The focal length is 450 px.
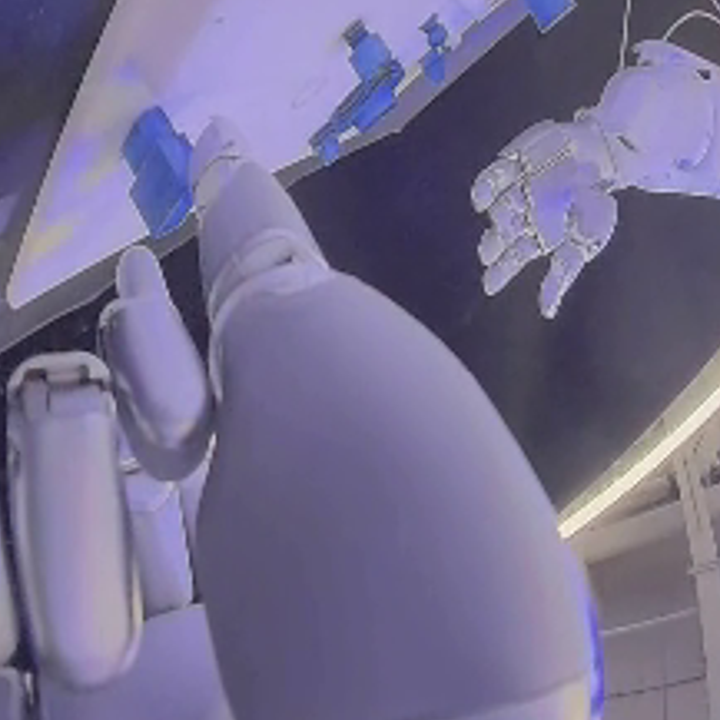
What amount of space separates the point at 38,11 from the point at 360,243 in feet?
3.529

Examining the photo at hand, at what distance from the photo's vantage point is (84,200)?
0.127 metres

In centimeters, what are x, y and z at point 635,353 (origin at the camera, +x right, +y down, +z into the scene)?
(85.7, -0.7, 127.4)

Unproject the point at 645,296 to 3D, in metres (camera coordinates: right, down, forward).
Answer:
(0.858, -0.137, 1.212)

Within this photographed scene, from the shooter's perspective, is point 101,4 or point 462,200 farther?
point 462,200

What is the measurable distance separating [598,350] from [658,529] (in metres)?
2.152

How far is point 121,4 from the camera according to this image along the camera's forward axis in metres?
0.069

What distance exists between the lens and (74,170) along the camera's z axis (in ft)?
0.350

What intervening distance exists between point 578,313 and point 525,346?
0.576 ft

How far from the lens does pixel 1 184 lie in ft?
0.279

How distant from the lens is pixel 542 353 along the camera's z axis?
1272mm

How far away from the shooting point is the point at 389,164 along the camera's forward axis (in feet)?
3.430

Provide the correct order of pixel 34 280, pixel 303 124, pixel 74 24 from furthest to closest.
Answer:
pixel 303 124 > pixel 34 280 > pixel 74 24

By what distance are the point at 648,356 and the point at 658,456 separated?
4.516 feet

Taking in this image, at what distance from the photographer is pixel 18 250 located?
12.0 cm

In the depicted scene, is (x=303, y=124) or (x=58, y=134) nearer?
(x=58, y=134)

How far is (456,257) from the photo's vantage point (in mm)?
1154

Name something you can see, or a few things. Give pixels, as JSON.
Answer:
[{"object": "small blue peg", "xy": [160, 164]}]
